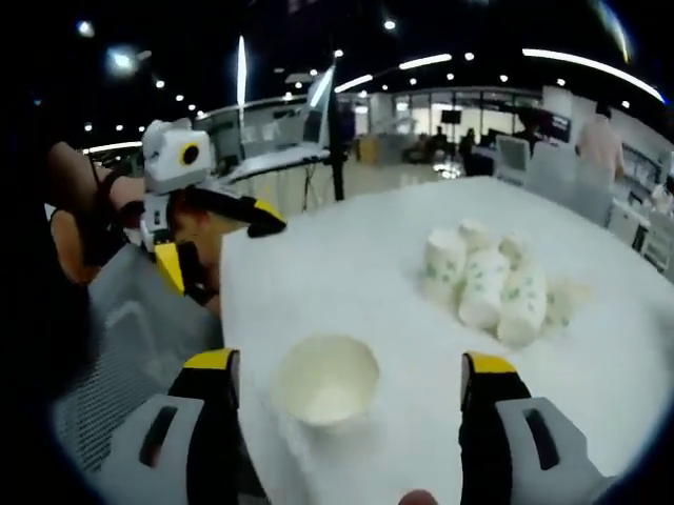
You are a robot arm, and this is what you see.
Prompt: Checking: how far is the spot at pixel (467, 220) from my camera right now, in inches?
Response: From the lens, the spot at pixel (467, 220) is about 11.9 inches away.

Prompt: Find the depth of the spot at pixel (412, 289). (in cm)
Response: In camera coordinates, the spot at pixel (412, 289) has a depth of 31.2 centimetres.

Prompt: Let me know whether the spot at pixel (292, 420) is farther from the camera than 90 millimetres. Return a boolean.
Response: True

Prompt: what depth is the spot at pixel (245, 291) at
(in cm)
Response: The camera sees the spot at pixel (245, 291) at a depth of 33.0 centimetres.

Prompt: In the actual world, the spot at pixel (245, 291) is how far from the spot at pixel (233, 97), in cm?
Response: The spot at pixel (245, 291) and the spot at pixel (233, 97) are 614.9 centimetres apart.

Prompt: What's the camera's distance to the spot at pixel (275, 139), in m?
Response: The spot at pixel (275, 139) appears at a camera distance of 5.061 metres.

